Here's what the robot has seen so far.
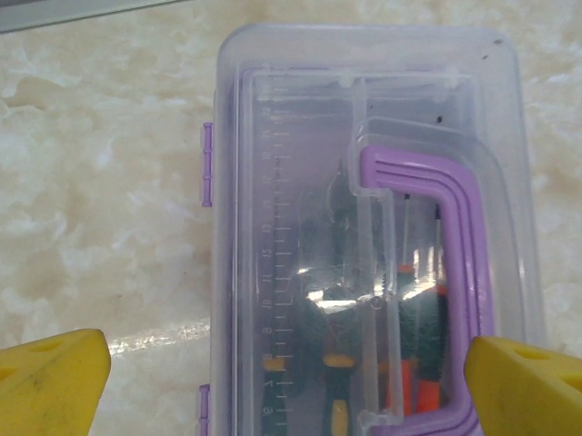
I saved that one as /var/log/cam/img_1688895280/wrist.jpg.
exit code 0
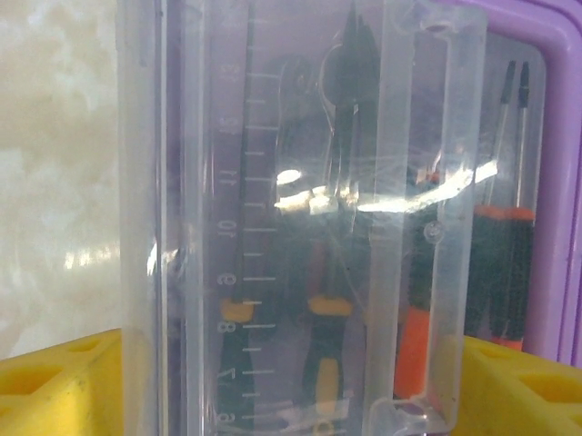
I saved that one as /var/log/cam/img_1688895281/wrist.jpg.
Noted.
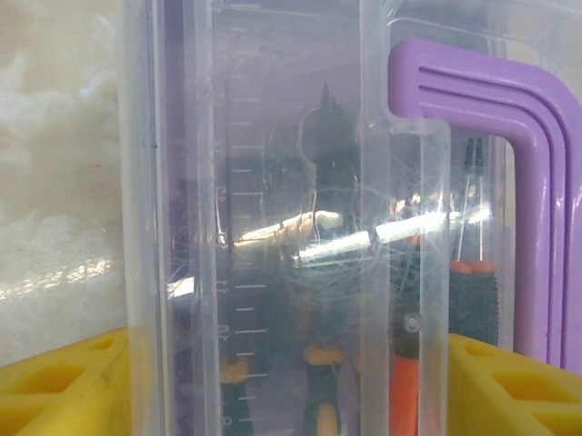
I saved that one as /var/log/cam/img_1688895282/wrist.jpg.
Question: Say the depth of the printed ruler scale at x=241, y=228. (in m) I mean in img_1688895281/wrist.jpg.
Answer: 0.095 m.

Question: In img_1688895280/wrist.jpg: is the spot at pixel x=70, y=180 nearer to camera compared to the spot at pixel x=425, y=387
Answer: Nope.

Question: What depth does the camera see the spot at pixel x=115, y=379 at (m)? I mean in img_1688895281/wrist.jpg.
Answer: 0.083 m.

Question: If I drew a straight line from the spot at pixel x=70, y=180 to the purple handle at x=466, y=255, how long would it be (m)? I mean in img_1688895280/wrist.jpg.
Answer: 0.273 m.

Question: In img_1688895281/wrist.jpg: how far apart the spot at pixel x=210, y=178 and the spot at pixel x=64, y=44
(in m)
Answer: 0.145 m.

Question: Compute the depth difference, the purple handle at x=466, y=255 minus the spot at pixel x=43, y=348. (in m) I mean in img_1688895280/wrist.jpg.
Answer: 0.071 m.

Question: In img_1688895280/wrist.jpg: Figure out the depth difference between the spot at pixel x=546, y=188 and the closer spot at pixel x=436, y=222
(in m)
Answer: 0.129 m.

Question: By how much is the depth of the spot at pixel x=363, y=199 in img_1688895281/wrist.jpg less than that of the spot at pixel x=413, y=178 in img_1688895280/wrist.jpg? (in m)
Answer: 0.053 m.

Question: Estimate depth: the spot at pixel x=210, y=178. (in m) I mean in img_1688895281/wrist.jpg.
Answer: 0.094 m.

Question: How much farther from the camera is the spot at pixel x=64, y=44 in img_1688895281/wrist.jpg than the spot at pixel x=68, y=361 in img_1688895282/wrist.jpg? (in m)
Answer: 0.104 m.

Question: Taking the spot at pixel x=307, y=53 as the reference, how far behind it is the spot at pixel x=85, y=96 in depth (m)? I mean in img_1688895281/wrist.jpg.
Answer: 0.079 m.

